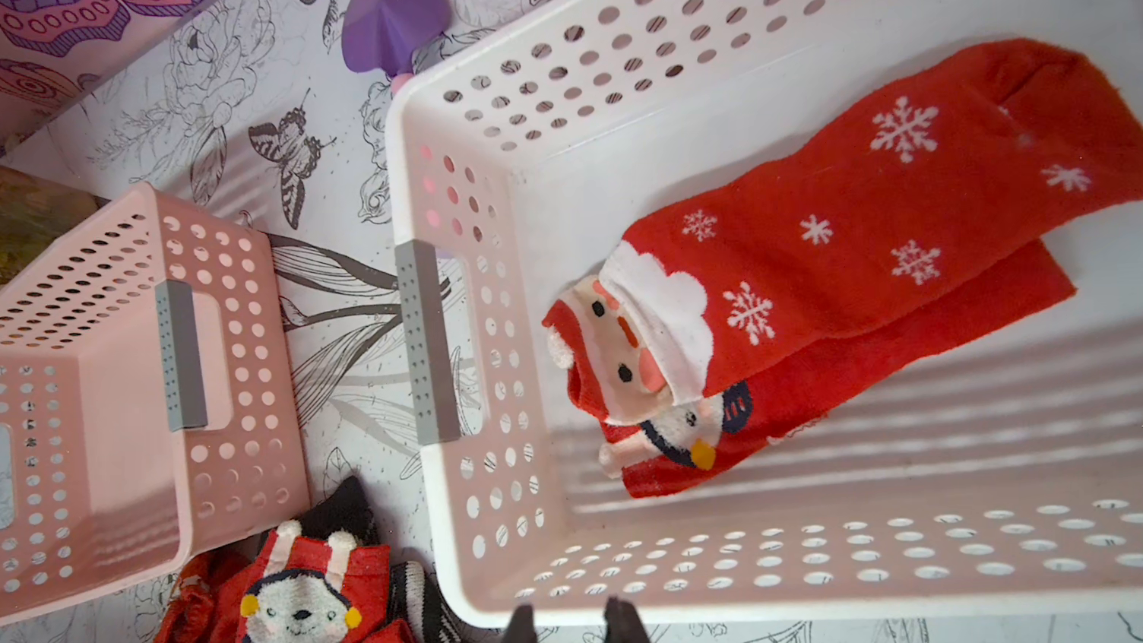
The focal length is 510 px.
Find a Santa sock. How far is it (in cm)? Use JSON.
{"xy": [1002, 141], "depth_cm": 17.3}
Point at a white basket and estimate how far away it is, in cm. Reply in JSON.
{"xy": [1082, 464], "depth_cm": 18.4}
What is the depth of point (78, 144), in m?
0.503
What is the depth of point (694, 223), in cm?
22.0
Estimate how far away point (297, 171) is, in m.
0.370
